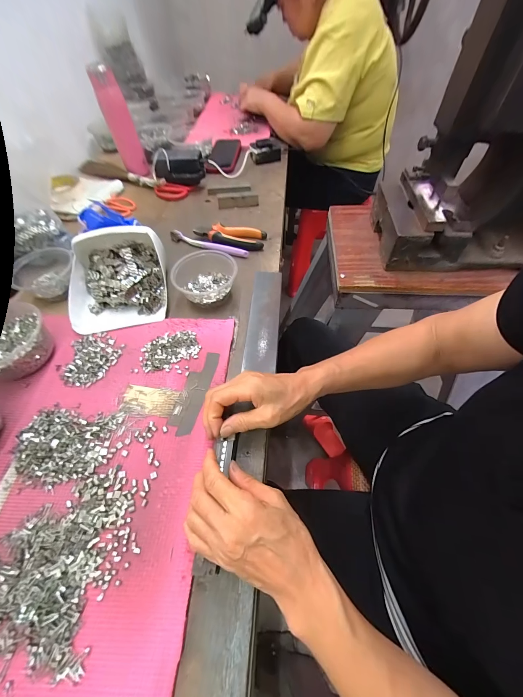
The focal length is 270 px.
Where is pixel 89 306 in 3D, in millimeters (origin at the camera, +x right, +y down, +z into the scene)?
(-285, -69, 449)

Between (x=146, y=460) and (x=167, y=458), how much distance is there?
0.076ft

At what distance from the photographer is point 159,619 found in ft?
0.791

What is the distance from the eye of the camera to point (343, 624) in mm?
208

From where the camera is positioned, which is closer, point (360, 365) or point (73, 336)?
point (360, 365)

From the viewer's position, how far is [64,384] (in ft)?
1.247

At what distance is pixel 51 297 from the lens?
18.60 inches

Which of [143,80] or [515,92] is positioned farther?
[143,80]

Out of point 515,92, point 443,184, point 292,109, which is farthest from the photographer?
point 292,109

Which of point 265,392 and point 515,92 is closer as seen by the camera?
point 265,392

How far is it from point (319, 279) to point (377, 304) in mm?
331

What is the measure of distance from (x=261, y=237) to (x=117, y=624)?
1.928ft

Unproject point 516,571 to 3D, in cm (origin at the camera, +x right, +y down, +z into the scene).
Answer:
(17.2, 15.1, 18.3)

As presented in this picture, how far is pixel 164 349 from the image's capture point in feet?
1.307

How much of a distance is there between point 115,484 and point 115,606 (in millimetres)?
105

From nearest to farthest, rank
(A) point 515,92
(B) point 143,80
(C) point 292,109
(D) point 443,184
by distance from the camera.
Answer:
(A) point 515,92 < (D) point 443,184 < (C) point 292,109 < (B) point 143,80

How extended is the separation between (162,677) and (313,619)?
13.6 cm

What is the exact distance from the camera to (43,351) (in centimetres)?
38.4

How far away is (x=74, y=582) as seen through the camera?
0.255 m

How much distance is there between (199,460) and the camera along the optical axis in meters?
0.318

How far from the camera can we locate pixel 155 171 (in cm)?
71.6

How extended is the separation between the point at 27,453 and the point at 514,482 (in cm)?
47.9

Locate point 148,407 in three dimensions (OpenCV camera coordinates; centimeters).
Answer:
(-14.9, 7.8, 35.7)
